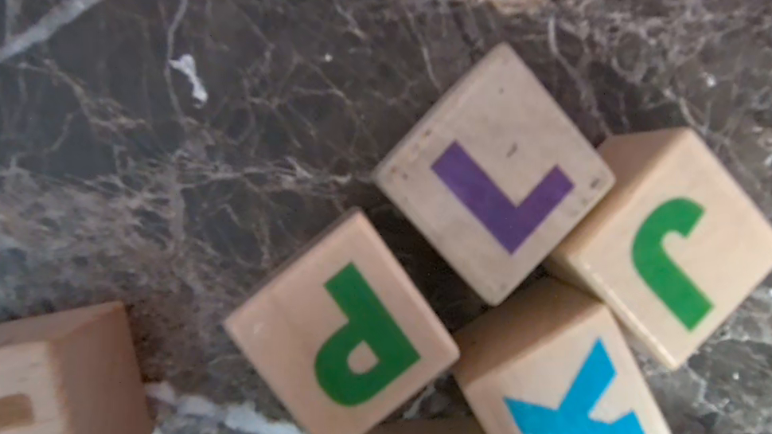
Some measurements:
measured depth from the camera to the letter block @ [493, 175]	88 millimeters
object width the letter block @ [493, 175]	30 millimeters
